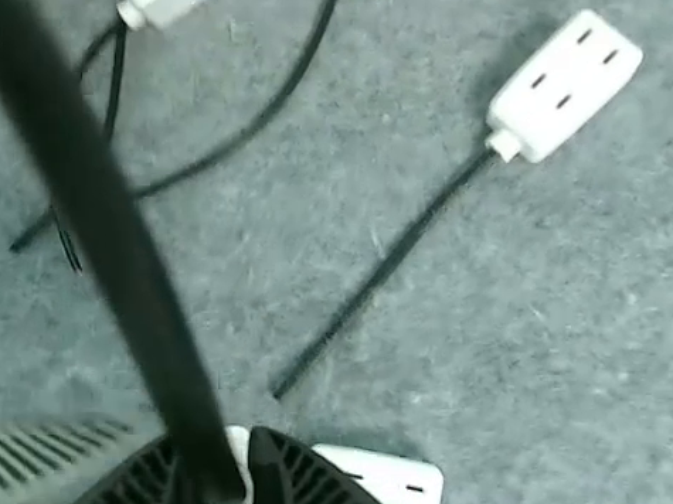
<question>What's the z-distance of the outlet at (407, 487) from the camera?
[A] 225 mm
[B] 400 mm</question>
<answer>A</answer>
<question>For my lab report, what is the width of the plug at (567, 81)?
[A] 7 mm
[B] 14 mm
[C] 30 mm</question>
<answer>C</answer>
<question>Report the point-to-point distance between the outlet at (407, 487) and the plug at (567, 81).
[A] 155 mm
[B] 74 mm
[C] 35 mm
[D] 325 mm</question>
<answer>A</answer>
